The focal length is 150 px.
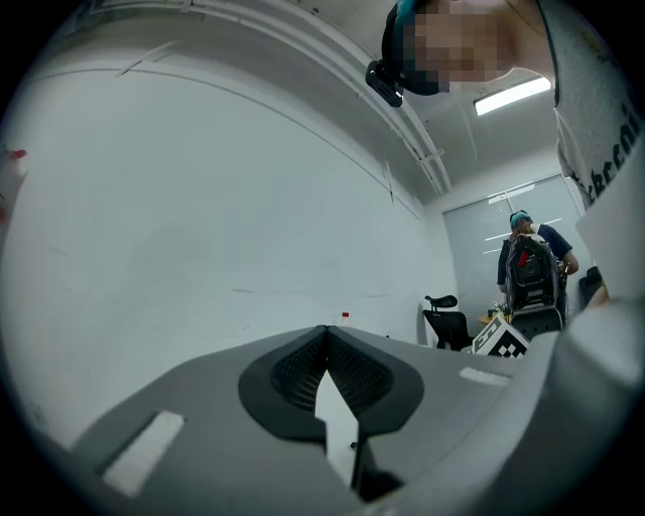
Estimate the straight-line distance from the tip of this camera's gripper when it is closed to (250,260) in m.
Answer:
0.496

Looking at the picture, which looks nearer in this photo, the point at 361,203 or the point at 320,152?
the point at 320,152

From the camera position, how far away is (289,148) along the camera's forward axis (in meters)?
0.723

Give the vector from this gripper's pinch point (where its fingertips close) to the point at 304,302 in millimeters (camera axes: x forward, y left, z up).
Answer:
(517, 85, -145)

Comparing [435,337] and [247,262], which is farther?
[435,337]

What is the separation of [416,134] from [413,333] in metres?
2.056

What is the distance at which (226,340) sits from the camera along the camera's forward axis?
0.416m

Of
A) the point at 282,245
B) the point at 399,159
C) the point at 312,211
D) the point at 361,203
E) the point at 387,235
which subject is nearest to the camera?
the point at 282,245

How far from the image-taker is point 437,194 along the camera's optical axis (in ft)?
6.689

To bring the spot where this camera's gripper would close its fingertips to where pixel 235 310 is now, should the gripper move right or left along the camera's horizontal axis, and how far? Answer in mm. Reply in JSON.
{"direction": "left", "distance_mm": 304}

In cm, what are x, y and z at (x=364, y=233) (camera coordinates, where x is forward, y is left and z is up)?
(97.3, -27.1, 15.2)

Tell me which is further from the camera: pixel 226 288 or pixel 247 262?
pixel 247 262

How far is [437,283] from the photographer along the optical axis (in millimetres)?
1870

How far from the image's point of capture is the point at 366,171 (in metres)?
1.185

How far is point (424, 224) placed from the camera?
202.6 centimetres

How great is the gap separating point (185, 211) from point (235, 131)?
463 millimetres

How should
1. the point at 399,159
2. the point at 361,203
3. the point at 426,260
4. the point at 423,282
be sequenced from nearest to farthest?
1. the point at 361,203
2. the point at 423,282
3. the point at 426,260
4. the point at 399,159

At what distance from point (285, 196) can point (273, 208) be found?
0.311ft

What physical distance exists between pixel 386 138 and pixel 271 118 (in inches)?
78.79

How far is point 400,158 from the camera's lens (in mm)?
2081

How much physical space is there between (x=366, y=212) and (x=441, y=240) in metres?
1.730

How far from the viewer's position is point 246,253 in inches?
20.37

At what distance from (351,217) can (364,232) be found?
14.0 centimetres

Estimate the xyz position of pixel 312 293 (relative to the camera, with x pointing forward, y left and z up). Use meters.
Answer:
(0.659, 0.044, -0.166)

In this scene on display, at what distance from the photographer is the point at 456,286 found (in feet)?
5.630

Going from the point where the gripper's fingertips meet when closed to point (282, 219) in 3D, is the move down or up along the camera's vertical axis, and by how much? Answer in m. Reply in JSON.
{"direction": "up", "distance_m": 0.214}

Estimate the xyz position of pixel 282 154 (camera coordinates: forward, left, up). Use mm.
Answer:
(687, 208, 526)
